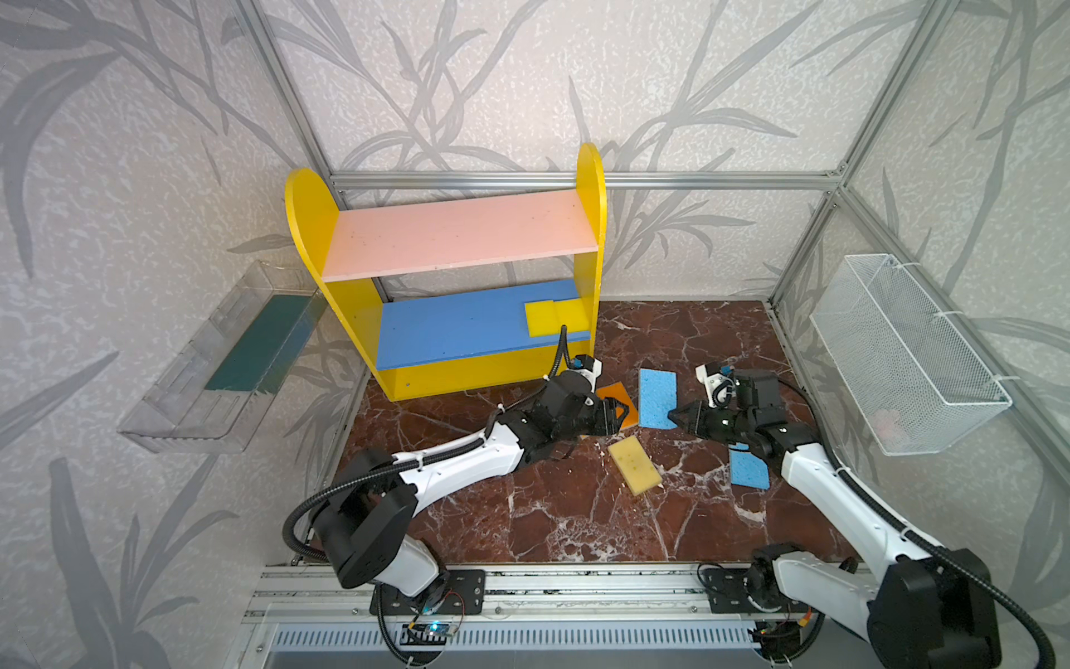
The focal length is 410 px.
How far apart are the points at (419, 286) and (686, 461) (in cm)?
89.6
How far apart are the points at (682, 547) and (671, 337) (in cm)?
54.4
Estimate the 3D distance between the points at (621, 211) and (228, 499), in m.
1.005
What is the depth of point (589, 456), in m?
0.926
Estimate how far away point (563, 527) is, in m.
0.830
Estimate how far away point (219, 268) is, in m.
0.680
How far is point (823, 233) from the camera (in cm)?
105.9
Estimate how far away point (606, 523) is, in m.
0.832
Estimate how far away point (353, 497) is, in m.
0.476
